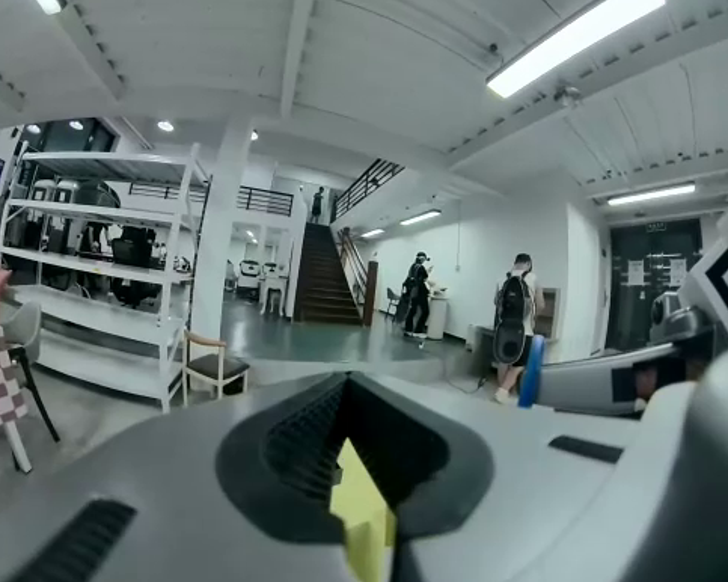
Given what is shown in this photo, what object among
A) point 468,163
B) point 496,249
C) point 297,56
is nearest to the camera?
point 297,56

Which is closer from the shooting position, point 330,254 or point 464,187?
point 464,187

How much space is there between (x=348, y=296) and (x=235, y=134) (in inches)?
139.87

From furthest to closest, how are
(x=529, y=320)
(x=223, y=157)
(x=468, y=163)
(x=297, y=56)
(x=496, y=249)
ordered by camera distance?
1. (x=496, y=249)
2. (x=468, y=163)
3. (x=529, y=320)
4. (x=223, y=157)
5. (x=297, y=56)

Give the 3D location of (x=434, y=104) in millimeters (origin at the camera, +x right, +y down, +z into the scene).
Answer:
(685, -1663, 1622)

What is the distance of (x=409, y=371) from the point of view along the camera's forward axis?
2587 mm

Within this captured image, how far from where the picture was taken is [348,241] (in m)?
4.86

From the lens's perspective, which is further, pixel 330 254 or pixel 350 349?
pixel 330 254

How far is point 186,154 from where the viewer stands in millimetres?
4169

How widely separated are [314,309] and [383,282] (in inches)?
91.88

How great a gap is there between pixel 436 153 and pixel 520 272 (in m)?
1.68

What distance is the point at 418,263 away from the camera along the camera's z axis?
12.333 ft

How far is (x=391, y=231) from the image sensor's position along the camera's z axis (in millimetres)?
5681

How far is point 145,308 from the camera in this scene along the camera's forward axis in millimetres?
1968

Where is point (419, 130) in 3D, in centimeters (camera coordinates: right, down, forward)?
(63.1, -169.2, 204.0)

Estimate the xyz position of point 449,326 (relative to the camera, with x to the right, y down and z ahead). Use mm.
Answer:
(1499, 634, 3885)

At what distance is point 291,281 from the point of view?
3726 millimetres

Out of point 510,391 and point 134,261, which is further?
point 510,391

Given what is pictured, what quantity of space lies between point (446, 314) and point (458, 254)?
1.08 metres

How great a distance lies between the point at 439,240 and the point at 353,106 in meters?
3.02

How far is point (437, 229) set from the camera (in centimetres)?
424.0

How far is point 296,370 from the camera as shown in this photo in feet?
6.85

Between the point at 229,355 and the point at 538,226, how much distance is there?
3.82 meters
